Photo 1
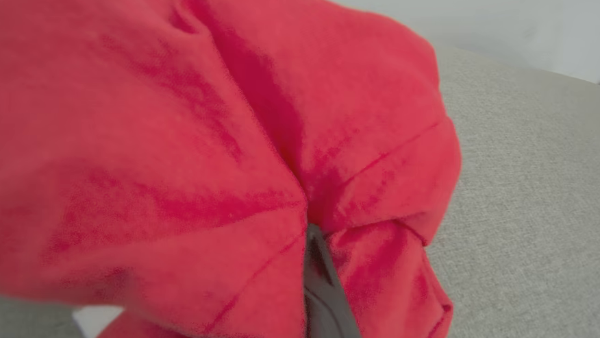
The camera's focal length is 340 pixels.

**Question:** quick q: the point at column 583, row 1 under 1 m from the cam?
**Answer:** yes

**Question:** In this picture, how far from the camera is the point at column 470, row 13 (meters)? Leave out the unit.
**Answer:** 0.525

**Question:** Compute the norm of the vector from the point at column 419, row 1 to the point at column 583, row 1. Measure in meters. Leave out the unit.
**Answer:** 0.265

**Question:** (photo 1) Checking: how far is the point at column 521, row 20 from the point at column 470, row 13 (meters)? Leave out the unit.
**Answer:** 0.092

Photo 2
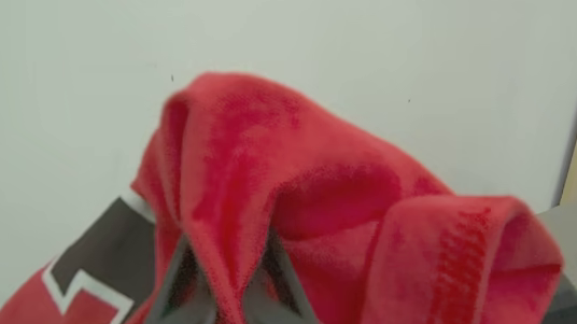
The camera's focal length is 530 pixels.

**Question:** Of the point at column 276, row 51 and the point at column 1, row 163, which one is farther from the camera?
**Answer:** point at column 276, row 51

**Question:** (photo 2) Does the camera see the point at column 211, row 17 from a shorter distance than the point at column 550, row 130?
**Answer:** yes

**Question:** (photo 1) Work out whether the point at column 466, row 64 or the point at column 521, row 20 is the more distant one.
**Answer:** point at column 521, row 20

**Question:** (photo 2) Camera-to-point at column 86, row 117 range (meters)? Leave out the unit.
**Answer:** 0.645

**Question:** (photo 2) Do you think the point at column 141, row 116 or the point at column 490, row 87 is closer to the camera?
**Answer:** point at column 141, row 116

